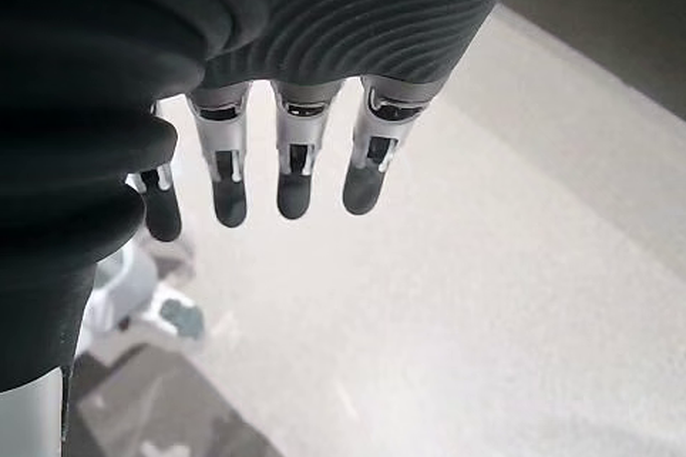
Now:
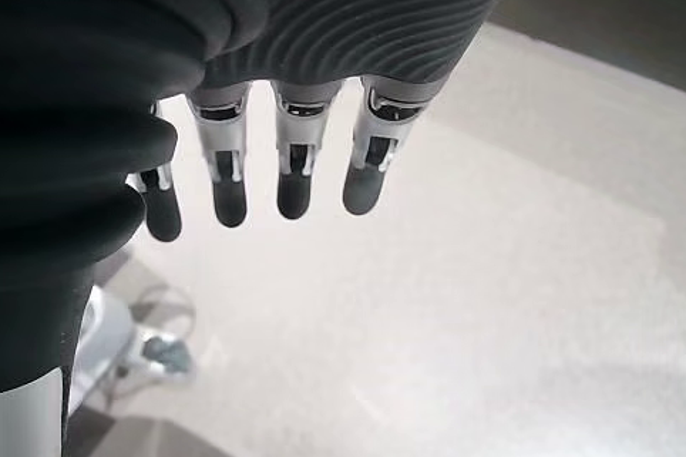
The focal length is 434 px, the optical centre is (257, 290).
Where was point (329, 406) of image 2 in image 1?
[328, 404]
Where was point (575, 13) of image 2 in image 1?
[672, 67]
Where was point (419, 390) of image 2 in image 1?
[420, 410]
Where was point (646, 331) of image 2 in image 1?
[663, 405]
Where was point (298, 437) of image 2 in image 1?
[291, 427]
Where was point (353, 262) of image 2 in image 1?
[385, 270]
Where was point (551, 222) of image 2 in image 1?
[594, 275]
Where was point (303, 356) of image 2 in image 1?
[314, 350]
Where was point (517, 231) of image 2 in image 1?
[557, 276]
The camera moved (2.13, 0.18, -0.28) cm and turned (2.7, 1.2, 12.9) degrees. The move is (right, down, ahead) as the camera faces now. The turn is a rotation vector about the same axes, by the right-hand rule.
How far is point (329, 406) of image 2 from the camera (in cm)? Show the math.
In image 1: (328, 404)
Lens distortion: small
Corrected for the turn = (328, 404) rotated by (-2.7, -1.2, -12.9) degrees = (346, 408)
Shift in x = 346 - 329 = 17 px
Pixels from centre = 346 - 257 = 89 px
Depth = (focal length × move right - pixels from centre × move ahead) / shift = (434 × 2.13 - 89 × (-0.28)) / 17 = (924.42 - (-24.92)) / 17 = 949.34 / 17 = 55.8 cm
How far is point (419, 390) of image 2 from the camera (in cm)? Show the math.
In image 1: (420, 410)
Lens distortion: small
Corrected for the turn = (420, 410) rotated by (-2.7, -1.2, -12.9) degrees = (437, 392)
Shift in x = 437 - 419 = 18 px
Pixels from centre = 437 - 257 = 180 px
Depth = (focal length × move right - pixels from centre × move ahead) / shift = (434 × 2.13 - 180 × (-0.28)) / 18 = (924.42 - (-50.4)) / 18 = 974.82 / 18 = 54.2 cm
